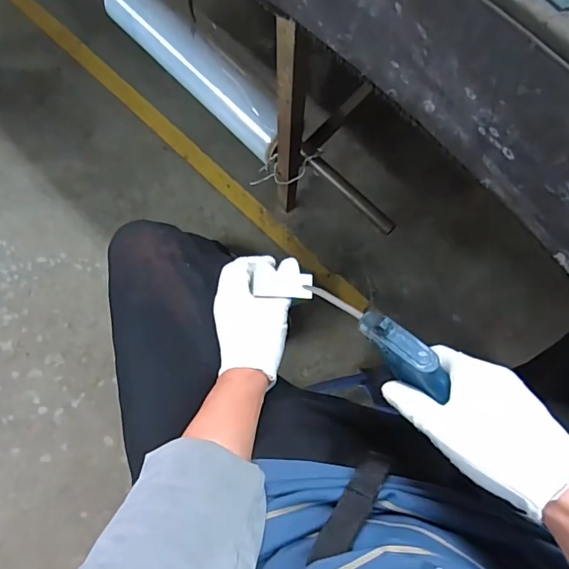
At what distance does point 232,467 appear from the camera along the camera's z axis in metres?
0.35

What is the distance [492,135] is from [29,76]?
0.97m

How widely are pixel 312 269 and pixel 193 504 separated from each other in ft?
2.31

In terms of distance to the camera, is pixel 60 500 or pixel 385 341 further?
pixel 60 500

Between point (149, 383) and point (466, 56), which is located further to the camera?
point (149, 383)

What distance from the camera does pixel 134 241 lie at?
497 millimetres

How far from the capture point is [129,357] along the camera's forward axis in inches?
18.08

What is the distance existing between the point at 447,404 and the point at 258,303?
20.4 centimetres

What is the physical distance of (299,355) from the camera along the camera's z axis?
0.95m

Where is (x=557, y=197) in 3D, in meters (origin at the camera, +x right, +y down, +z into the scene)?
(0.209, -0.067, 0.350)

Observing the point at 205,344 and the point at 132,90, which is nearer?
the point at 205,344

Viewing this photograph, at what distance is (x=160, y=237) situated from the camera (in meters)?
0.49

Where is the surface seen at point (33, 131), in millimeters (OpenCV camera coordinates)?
(-528, -323, 964)

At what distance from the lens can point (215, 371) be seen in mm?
438

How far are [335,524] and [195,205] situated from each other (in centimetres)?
74.8

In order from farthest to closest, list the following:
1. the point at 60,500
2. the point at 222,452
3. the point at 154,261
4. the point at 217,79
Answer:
the point at 60,500 → the point at 217,79 → the point at 154,261 → the point at 222,452

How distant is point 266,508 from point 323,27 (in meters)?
0.41

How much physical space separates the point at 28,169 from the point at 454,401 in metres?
0.98

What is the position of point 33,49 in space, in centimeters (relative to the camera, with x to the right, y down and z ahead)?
(-52.4, -49.0, 95.4)

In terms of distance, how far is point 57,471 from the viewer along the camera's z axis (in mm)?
930

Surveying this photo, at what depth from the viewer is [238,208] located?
97.2 centimetres

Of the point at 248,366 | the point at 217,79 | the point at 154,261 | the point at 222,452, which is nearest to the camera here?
the point at 222,452

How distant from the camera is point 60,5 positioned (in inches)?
38.99
